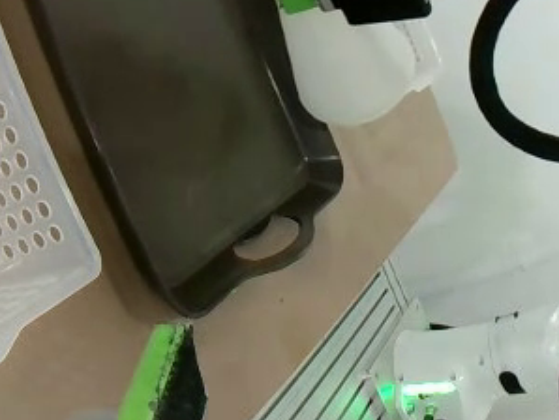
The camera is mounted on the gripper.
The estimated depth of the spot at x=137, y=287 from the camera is 16.3 in.
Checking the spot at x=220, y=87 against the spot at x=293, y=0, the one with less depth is the spot at x=293, y=0.
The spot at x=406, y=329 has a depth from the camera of 41.8 in.
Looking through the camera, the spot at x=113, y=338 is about 15.2 in away.
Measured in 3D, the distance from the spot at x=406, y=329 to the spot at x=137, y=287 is 28.4 in.
